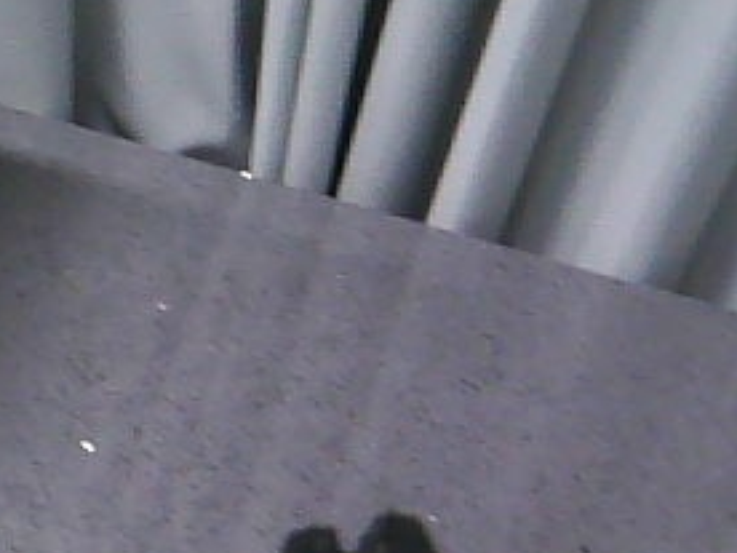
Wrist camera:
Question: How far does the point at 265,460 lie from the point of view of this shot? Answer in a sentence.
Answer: Measured from the camera, the point at 265,460 is 58.1 cm away.

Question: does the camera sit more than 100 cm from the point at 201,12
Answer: No

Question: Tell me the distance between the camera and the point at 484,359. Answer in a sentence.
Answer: From the viewpoint of this photo, the point at 484,359 is 68.5 cm away.

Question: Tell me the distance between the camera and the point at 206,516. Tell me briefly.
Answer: The camera depth at the point at 206,516 is 54.5 cm.

